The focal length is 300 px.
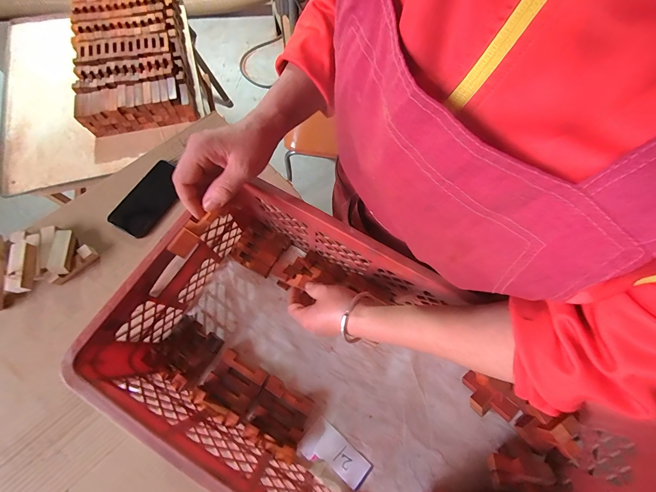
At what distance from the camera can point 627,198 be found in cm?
14.3

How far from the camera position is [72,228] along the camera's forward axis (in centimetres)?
55.8

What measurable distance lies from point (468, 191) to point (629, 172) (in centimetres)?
7.2

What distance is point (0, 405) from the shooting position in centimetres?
47.4

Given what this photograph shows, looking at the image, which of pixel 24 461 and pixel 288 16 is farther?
pixel 288 16

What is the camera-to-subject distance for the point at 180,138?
640 mm

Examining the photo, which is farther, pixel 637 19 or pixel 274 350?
pixel 274 350

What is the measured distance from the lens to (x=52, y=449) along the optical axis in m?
0.45

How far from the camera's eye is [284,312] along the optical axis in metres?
0.52

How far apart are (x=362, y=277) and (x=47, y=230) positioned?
575mm

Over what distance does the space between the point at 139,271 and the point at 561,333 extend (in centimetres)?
44.4

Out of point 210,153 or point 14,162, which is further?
point 14,162

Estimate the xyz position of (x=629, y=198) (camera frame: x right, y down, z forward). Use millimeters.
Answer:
(145, -23, 143)

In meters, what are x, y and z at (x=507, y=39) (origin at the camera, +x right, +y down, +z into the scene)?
(0.095, -0.110, 0.158)

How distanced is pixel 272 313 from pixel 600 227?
1.497 feet

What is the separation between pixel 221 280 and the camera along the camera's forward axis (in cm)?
54.3

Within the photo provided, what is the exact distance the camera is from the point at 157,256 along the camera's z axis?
1.244 feet

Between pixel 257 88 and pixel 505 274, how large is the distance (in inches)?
73.73

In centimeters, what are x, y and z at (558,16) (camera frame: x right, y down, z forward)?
(10.6, -10.5, 13.6)

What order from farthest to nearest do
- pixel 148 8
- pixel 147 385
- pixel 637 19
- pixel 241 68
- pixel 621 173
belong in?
pixel 241 68 → pixel 148 8 → pixel 147 385 → pixel 621 173 → pixel 637 19

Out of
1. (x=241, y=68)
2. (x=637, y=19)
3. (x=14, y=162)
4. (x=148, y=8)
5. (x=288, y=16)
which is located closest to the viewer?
(x=637, y=19)

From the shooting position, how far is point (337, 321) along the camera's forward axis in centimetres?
37.0

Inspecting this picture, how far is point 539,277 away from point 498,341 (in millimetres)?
104
